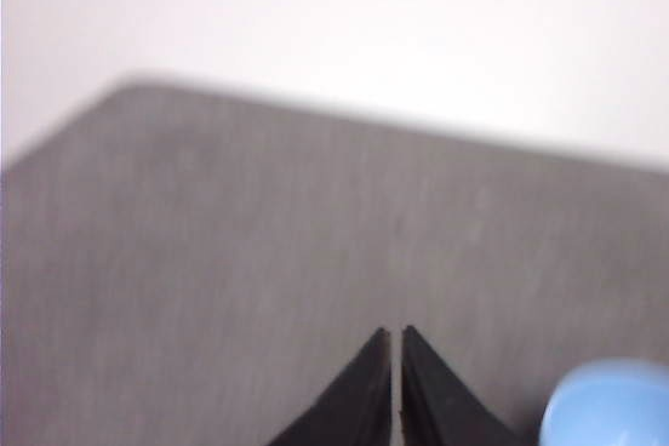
Question: Figure out the distance from the fingertips to the blue bowl @ (661, 435). Use mm. Roughly is fine. Just the number.
Answer: 264

